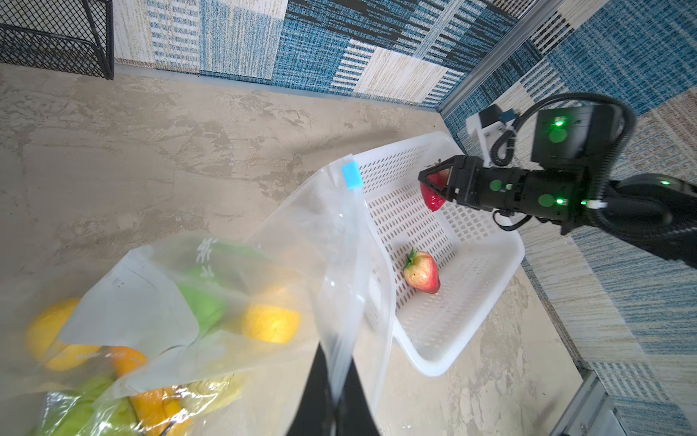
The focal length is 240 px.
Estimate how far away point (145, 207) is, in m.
0.305
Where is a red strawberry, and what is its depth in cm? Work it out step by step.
Pixel: (419, 268)
Edges: (417, 289), (430, 255)
Span in the image = √((430 - 417)² + (289 - 255)²) = 36 px
Actual span ≈ 5.7 cm
Distance = focal length × actual span / span in the image = 240 × 5.7 / 36 = 38.0 cm
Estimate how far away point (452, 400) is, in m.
0.376
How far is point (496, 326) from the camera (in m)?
0.483
